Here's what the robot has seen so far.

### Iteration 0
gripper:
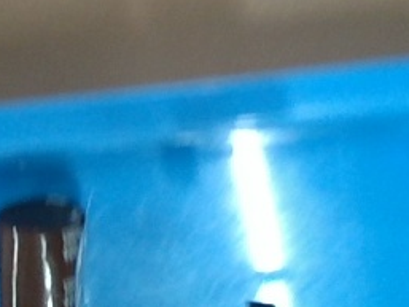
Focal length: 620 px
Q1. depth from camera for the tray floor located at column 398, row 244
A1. About 223 mm.

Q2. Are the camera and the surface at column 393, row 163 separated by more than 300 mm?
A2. No.

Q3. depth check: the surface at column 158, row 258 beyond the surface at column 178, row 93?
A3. Yes.


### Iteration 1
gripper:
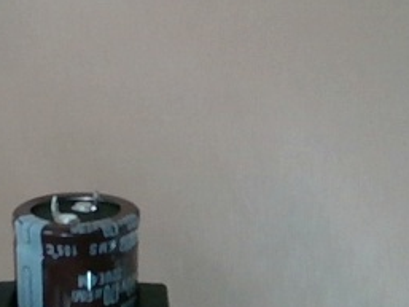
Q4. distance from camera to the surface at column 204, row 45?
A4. About 311 mm.

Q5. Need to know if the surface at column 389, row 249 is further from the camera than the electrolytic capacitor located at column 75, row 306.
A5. Yes.

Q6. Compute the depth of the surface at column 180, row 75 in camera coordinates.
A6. About 313 mm.


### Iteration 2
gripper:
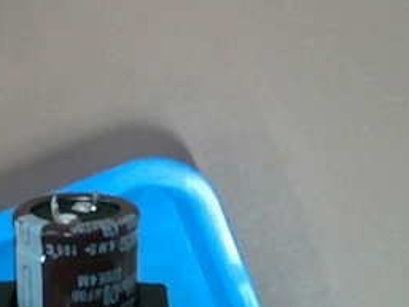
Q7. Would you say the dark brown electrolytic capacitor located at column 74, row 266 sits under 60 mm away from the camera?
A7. No.


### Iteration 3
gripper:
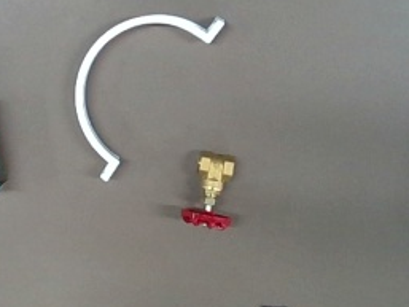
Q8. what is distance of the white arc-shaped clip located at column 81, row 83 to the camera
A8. About 607 mm.

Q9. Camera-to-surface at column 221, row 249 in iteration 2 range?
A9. About 328 mm.

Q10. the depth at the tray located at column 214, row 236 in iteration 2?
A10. About 326 mm.

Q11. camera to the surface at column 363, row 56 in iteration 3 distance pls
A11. About 637 mm.

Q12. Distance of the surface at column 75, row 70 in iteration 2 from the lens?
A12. About 320 mm.

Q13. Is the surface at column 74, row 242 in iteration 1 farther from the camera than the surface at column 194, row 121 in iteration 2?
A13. No.

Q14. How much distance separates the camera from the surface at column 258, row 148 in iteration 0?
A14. About 207 mm.

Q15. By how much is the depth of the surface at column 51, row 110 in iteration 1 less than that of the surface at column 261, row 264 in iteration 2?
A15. 62 mm.

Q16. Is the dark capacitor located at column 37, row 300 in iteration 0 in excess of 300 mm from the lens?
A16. No.

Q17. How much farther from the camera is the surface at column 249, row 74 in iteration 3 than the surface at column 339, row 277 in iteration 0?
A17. 408 mm.

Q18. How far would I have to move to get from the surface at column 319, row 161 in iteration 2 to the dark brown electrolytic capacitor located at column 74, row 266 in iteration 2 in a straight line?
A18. About 240 mm.

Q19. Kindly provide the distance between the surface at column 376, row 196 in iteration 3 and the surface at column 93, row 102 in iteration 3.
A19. About 307 mm.

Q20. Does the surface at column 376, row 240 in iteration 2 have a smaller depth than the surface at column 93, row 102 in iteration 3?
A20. Yes.

